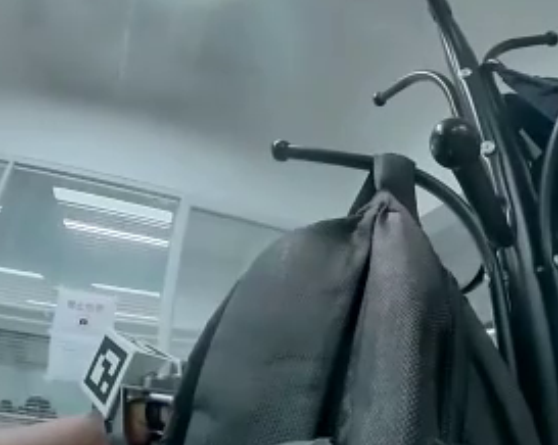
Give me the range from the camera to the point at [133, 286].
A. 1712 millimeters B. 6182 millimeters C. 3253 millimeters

A.

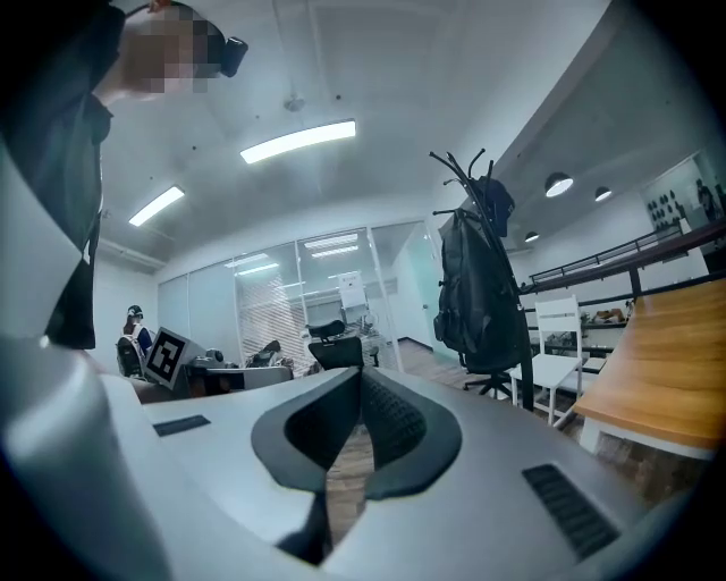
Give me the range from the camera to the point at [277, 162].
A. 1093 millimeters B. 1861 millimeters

B.

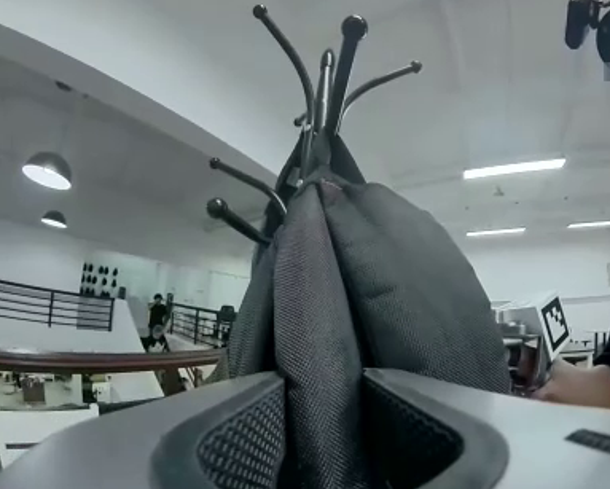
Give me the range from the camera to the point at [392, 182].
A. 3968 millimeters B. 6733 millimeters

A.

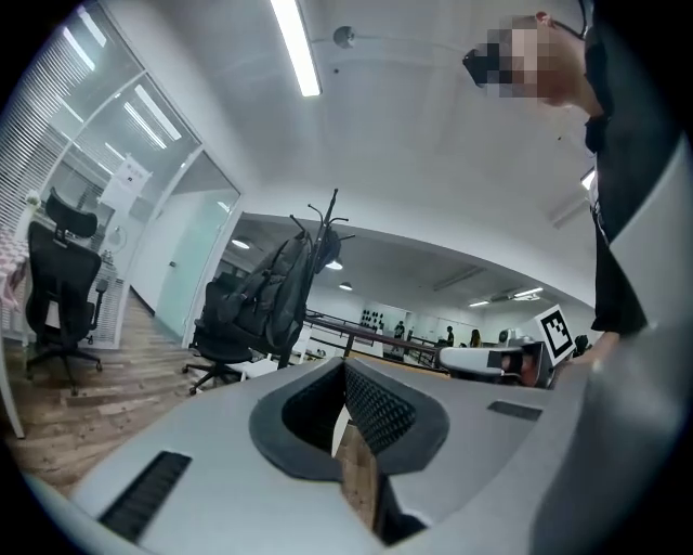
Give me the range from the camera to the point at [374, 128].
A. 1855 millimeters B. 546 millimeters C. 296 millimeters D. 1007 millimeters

A.

